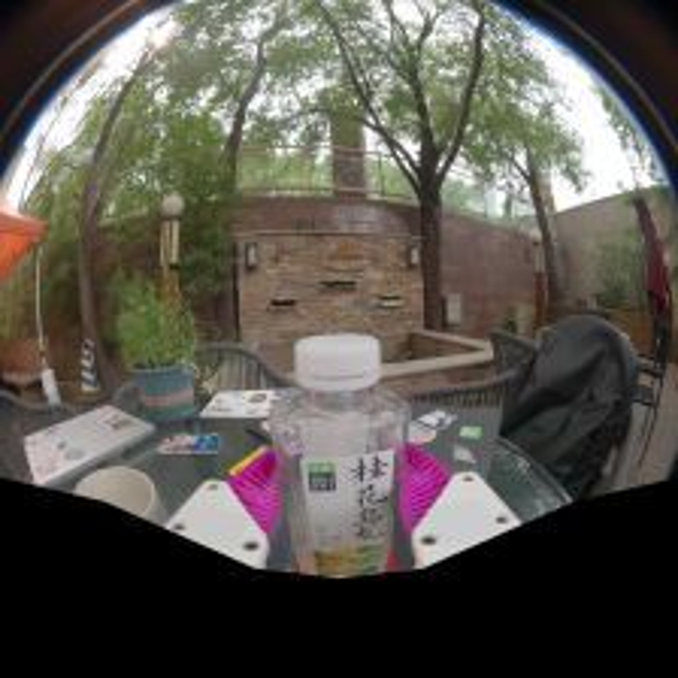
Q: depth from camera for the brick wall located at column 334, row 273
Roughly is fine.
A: Somewhere near 334 centimeters.
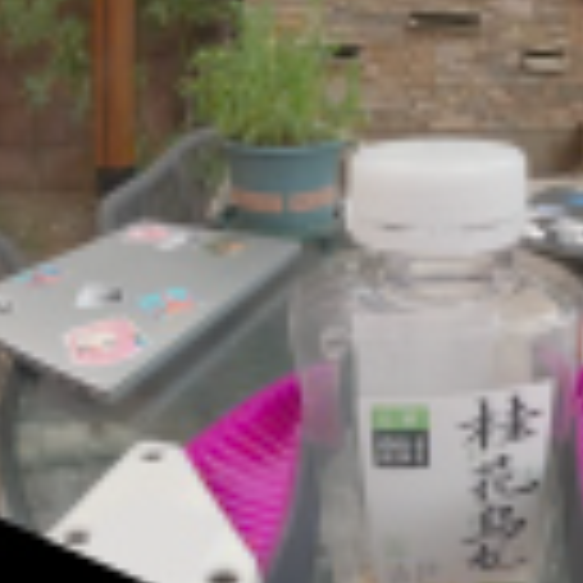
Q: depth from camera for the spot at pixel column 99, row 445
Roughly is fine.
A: Somewhere near 29 centimeters.
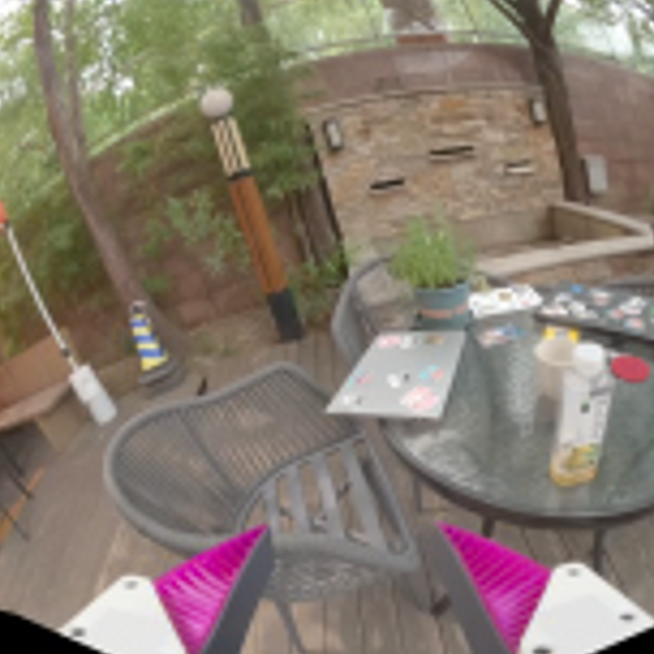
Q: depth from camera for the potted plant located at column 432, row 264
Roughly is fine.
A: Somewhere near 81 centimeters.
